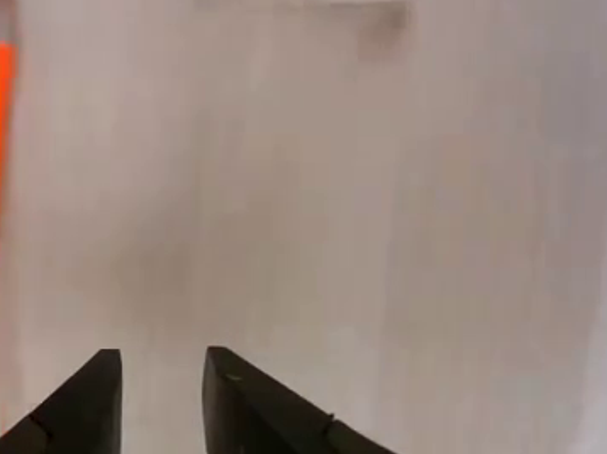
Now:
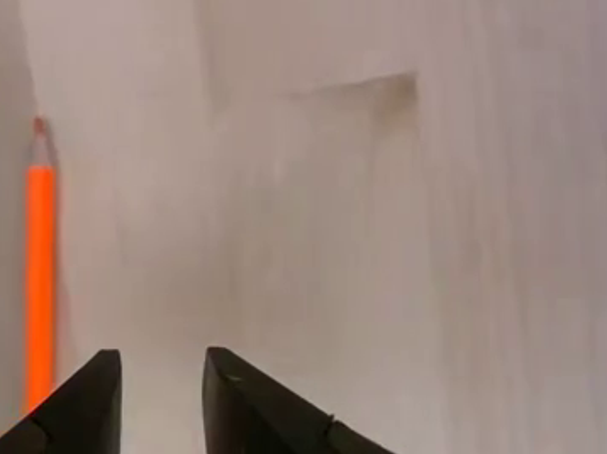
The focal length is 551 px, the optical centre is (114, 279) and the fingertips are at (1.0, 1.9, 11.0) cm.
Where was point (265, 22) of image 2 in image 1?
out of view
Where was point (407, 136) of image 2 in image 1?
[391, 77]
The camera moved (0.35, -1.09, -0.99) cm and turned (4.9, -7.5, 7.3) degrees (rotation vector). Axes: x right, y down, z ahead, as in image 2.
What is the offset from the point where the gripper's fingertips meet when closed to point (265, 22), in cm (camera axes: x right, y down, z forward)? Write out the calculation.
Same point in image 1: out of view, so can't triangulate
Depth by eye ~ 13.1 cm
Right of the camera = (x - centre x) * depth / focal length = (265 - 114) * 13.1 / 551 = 3.6 cm
Down from the camera = (y - centre y) * depth / focal length = (22 - 279) * 13.1 / 551 = -6.1 cm
Offset = (right, down, depth) - fingertips = (3.6, -6.1, 13.1) - (1.0, 1.9, 11.0) = (2.6, -8.0, 2.1) cm
Is that point where the fingertips would close? no
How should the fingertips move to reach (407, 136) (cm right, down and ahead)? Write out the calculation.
Same point in image 1: (391, 77)
Lens distortion: small
With the camera's turn undone = (391, 77) rotated by (-4.9, 7.5, -7.3) degrees = (450, 77)
Parallax in y = 77 - 136 = -59 px
Pixels from centre = 77 - 279 = -202 px
Depth = (focal length * move down - pixels from centre * move ahead) / parallax = (551 * (-1.09) - (-202) * (-0.99)) / (-59) = (-600.59 - 199.98) / (-59) = -800.57 / (-59) = 13.6 cm
Right of the camera = (x - centre x) * depth / focal length = (407 - 114) * 13.6 / 551 = 7.2 cm
Down from the camera = (y - centre y) * depth / focal length = (136 - 279) * 13.6 / 551 = -3.5 cm
Offset = (right, down, depth) - fingertips = (7.2, -3.5, 13.6) - (1.0, 1.9, 11.0) = (6.2, -5.4, 2.6) cm
Is that point where the fingertips would close? no
